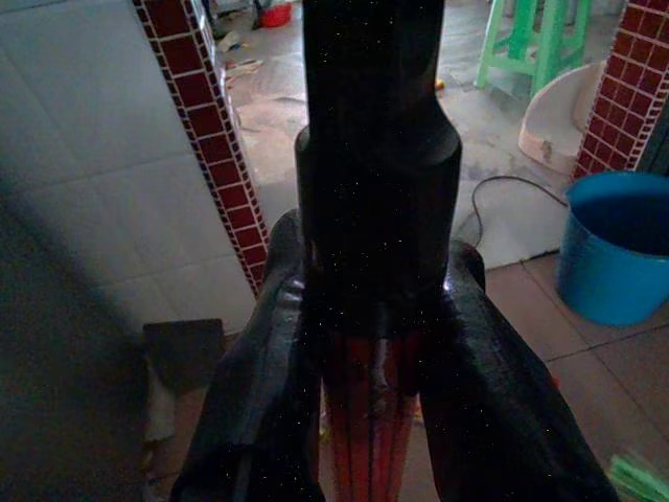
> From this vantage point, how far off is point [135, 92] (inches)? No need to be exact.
25in.
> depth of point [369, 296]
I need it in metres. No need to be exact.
0.08m.
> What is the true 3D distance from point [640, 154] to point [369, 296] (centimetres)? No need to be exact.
120cm.
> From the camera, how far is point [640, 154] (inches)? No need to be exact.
40in.
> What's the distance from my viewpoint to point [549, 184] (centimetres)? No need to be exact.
131cm.
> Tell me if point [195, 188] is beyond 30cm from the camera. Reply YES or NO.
YES.
